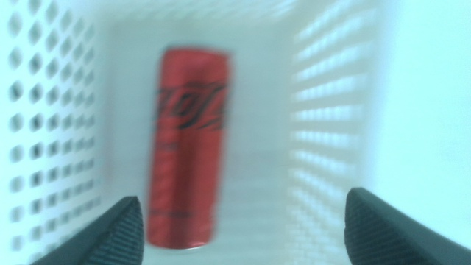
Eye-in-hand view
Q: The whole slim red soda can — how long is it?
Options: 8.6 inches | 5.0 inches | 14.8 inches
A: 5.0 inches
